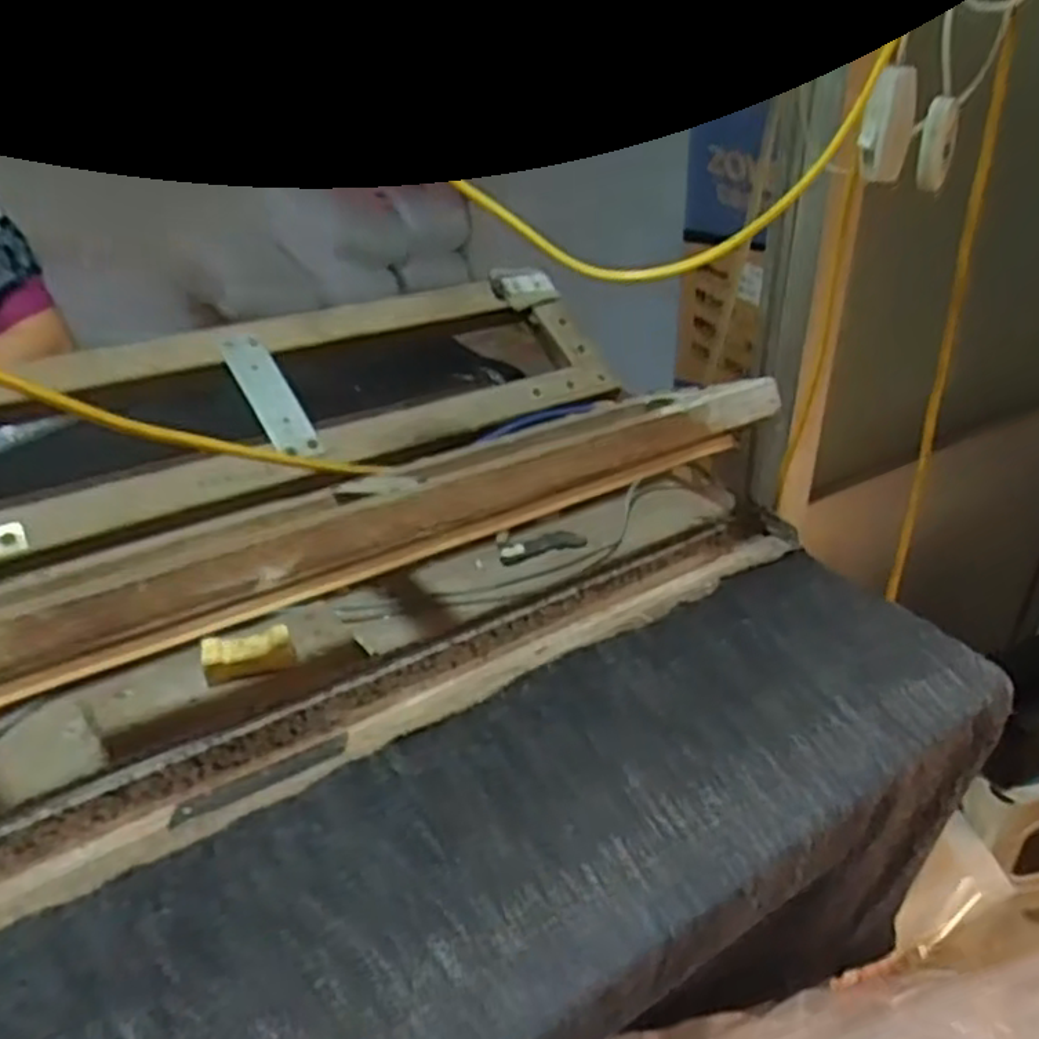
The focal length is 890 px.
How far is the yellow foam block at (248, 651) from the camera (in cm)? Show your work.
Endpoints: (200, 665), (294, 643)
Real span ≈ 5.7 cm
Span in the image = √((294 − 200)² + (665 − 643)²) = 97 px
Distance from the camera = focal length × real span ÷ span in the image = 890 × 5.7 ÷ 97 = 52.3 cm
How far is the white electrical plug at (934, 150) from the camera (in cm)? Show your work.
Endpoints: (944, 94), (928, 193)
Real span ≈ 6.8 cm
Span in the image = √((944 − 928)² + (193 − 94)²) = 100 px
Distance from the camera = focal length × real span ÷ span in the image = 890 × 6.8 ÷ 100 = 60.5 cm
